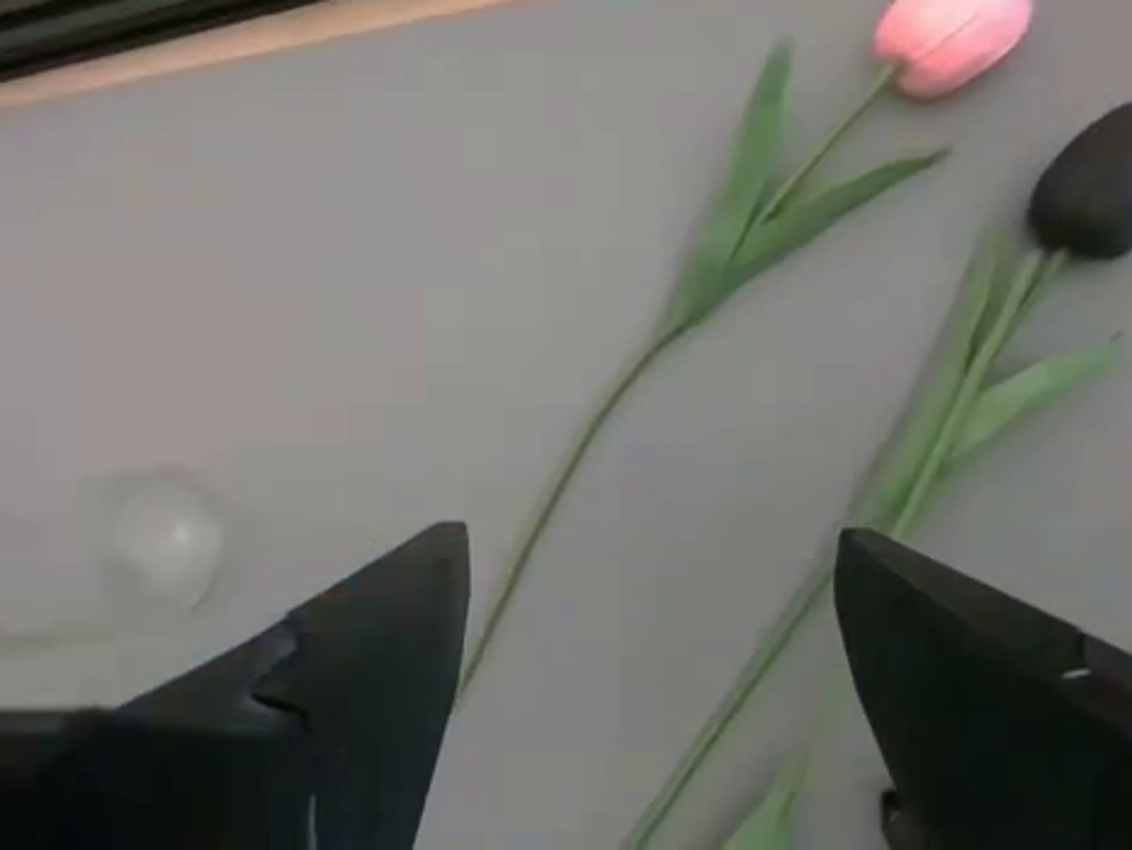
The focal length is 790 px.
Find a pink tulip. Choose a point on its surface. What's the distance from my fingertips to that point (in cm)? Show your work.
Where the fingertips would meet: at (660, 551), depth ≈ 10.9 cm
Pink tulip: at (958, 27), depth ≈ 25.0 cm
Forward = object depth - fingertip depth = 25.0 - 10.9 = 14.1 cm
Right of the fingertips ≈ 11.0 cm
Down from the fingertips ≈ -14.3 cm
Distance = √(forward² + right² + down²) = √(14.1² + 11.0² + (-14.3)²) = 22.9 cm
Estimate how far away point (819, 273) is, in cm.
27.2
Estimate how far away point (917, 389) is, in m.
0.268
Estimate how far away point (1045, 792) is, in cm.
6.5
